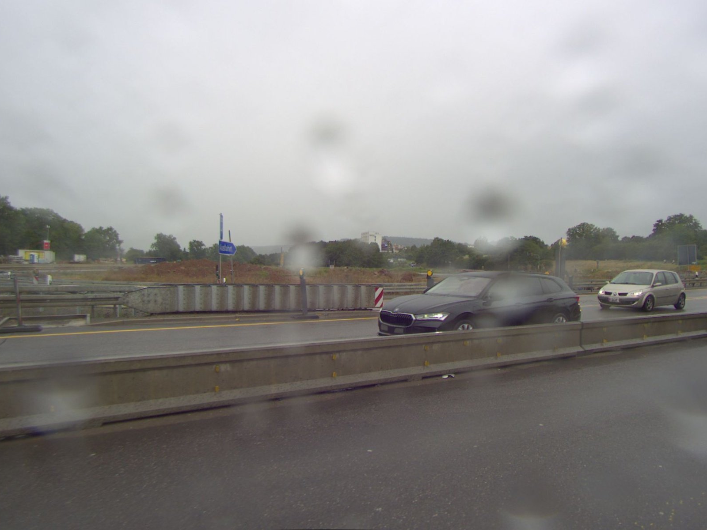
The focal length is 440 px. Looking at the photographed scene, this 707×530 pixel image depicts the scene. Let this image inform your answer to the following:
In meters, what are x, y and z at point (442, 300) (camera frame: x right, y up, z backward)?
(1.34, -0.53, -6.72)

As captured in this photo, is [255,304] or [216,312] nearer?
[216,312]

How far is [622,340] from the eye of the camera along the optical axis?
29.0ft

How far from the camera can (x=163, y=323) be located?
10447mm

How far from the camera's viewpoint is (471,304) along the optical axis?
6.82m

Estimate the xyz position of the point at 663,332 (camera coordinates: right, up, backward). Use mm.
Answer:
(6813, -1426, -9971)

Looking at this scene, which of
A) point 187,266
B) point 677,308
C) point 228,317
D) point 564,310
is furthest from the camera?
point 187,266

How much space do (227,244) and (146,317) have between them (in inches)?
232

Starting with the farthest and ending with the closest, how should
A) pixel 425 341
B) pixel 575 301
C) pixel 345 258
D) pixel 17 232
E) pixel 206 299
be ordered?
pixel 17 232 → pixel 345 258 → pixel 206 299 → pixel 575 301 → pixel 425 341

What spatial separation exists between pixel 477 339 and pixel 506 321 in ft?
2.28

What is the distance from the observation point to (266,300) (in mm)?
14283

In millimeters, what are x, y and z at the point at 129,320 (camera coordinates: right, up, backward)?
(-5847, -1389, -11039)

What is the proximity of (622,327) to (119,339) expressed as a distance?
1006 cm

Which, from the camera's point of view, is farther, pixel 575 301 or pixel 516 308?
pixel 575 301

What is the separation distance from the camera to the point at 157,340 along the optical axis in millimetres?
8232

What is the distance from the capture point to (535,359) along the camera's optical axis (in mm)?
7455

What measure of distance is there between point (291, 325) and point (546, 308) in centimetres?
872

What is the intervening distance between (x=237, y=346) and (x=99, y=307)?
4712mm

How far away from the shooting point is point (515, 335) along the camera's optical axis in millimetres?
7333

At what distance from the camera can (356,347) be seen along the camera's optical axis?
606 inches

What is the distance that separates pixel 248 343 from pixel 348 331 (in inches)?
141

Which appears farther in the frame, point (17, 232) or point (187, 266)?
point (187, 266)

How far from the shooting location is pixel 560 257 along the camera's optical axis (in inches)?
841
